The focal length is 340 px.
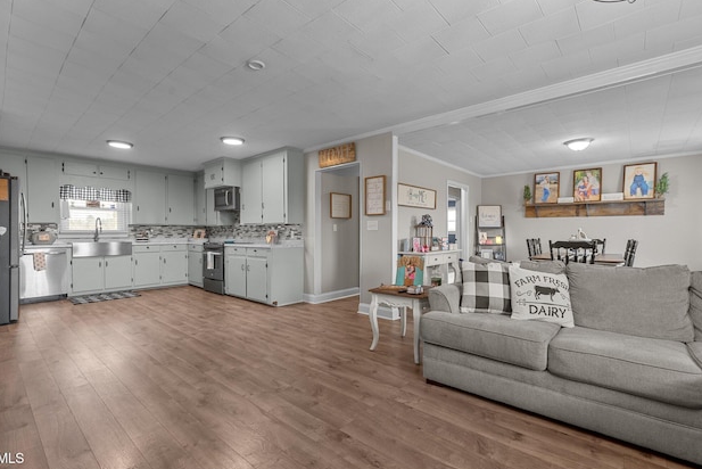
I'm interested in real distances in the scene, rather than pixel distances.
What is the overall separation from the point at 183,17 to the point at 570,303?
10.6ft

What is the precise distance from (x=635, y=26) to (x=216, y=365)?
3.96 meters

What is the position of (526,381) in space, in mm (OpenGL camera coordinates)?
(1067, -897, -2053)

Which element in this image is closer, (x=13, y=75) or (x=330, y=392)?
(x=330, y=392)

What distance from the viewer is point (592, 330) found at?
7.29ft

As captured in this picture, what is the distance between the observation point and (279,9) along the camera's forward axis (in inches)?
82.6

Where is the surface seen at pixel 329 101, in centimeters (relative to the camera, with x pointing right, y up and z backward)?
(-23, 138, -354)

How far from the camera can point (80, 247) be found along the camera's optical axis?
5.81 m

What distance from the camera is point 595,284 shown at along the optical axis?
237 centimetres

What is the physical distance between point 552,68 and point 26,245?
748cm

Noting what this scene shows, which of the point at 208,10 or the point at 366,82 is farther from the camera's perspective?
the point at 366,82

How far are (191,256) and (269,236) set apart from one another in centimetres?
251

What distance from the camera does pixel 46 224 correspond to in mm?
5899

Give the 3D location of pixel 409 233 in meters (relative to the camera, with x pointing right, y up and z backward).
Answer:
(0.98, 0.01, -5.69)

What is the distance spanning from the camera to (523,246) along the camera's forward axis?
7.59m

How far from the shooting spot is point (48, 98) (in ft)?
11.3

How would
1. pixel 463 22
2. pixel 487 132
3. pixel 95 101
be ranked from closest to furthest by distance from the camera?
pixel 463 22, pixel 95 101, pixel 487 132

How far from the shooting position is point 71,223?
6.17m

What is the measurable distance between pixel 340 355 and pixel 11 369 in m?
2.69

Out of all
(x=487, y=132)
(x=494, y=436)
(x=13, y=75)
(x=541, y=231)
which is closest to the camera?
(x=494, y=436)

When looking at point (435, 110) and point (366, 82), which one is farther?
point (435, 110)

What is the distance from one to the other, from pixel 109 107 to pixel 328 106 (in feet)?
7.83

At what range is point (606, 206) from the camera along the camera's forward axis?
6.66m
